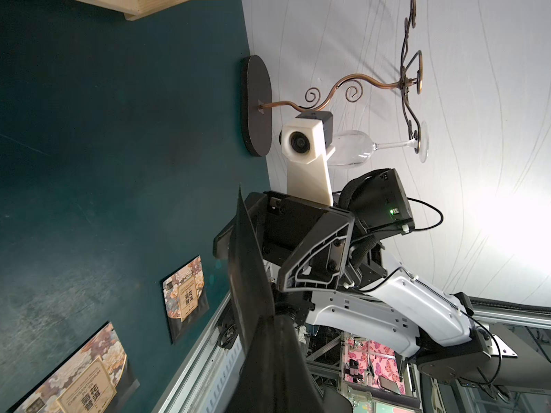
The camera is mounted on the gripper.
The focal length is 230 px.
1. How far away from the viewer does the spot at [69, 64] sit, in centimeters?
approx. 20.2 cm
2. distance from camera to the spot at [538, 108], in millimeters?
approx. 471 mm
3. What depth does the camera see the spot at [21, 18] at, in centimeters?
approx. 17.3 cm
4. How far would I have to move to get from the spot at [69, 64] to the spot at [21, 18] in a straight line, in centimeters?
approx. 3.6 cm
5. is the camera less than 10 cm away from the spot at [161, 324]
no
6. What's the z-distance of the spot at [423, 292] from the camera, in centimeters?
approx. 35.5 cm
